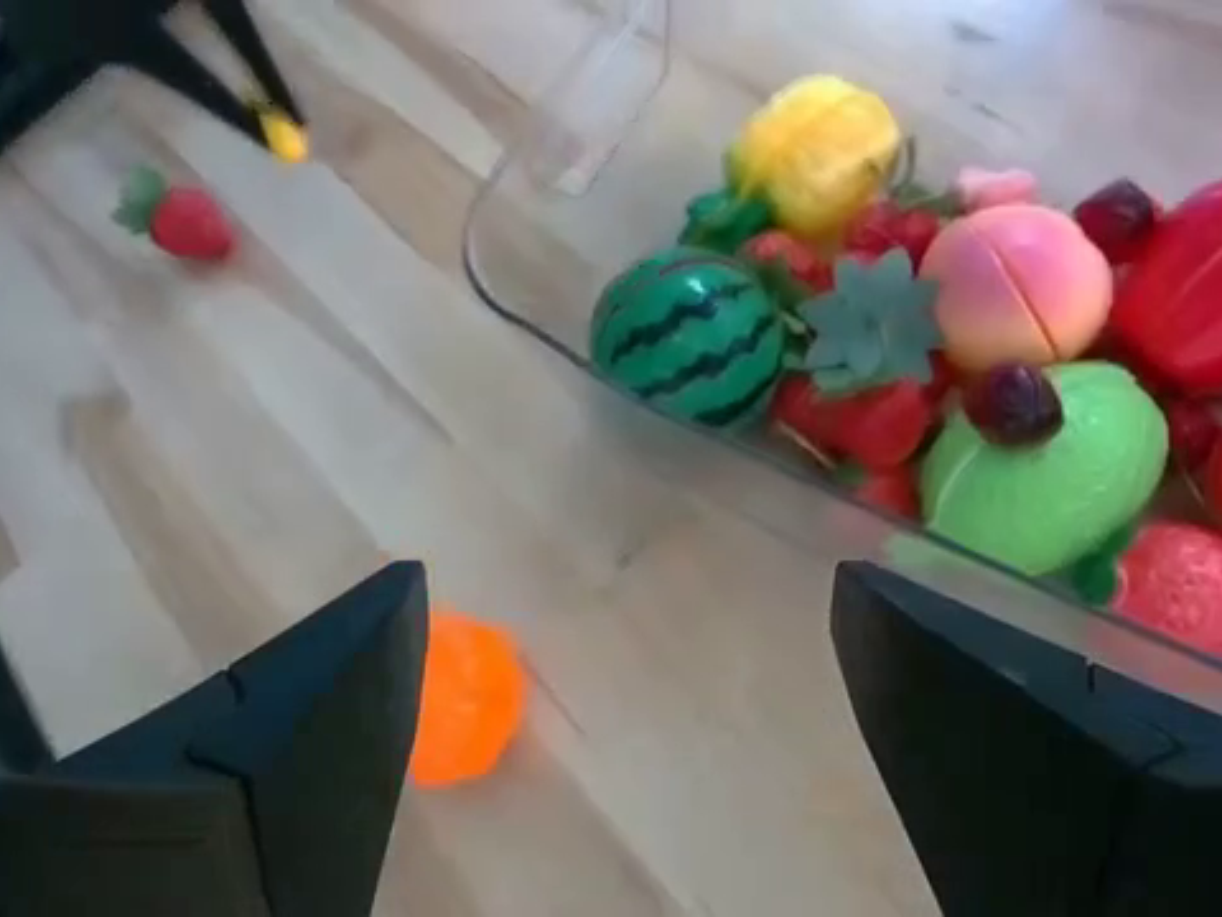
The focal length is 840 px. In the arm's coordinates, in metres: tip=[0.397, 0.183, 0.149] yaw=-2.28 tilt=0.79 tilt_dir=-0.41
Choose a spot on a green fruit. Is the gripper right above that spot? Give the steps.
Green fruit: at (1050, 459)
Going straight down, the gripper lands at: (763, 711)
Error right in the picture ≈ 0.080 m
Error up in the picture ≈ 0.056 m
Picture right, in the arm's axes = (cos(yaw), sin(yaw)) = (cos(-2.28), sin(-2.28)) = (-0.651, -0.759)
Picture up, in the arm's axes = (-sin(yaw), cos(yaw)) = (0.759, -0.651)
Move = error right × picture right + error up × picture up = 0.080 × (-0.651, -0.759) + 0.056 × (0.759, -0.651) = (-0.010, -0.097) m
Target = tip + move = (0.397, 0.183) + (-0.010, -0.097) = (0.387, 0.086) m
Distance to move = √((-0.010)² + (-0.097)²) = 0.098 m
Lined up (within 0.02 m)? 0.098 ≥ 0.02, so no
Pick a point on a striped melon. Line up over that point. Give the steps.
Striped melon: at (693, 334)
Going straight down, the gripper lands at: (763, 711)
Error right in the picture ≈ -0.007 m
Error up in the picture ≈ 0.100 m
Picture right, in the arm's axes = (cos(yaw), sin(yaw)) = (cos(-2.28), sin(-2.28)) = (-0.651, -0.759)
Picture up, in the arm's axes = (-sin(yaw), cos(yaw)) = (0.759, -0.651)
Move = error right × picture right + error up × picture up = -0.007 × (-0.651, -0.759) + 0.100 × (0.759, -0.651) = (0.080, -0.060) m
Target = tip + move = (0.397, 0.183) + (0.080, -0.060) = (0.477, 0.123) m
Distance to move = √(0.080² + (-0.060)²) = 0.100 m
Already lined up (within 0.02 m)? 0.100 ≥ 0.02, so no
